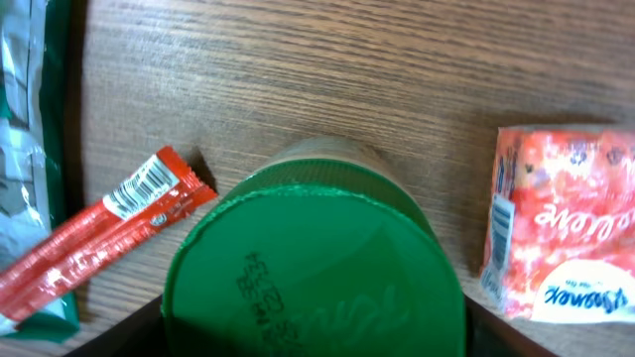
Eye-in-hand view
need to line up on the green-lidded jar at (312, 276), how much each way
Report lengths in centimeters. Say it as you would aloud. Answer: Zero centimetres to the left, then three centimetres up.
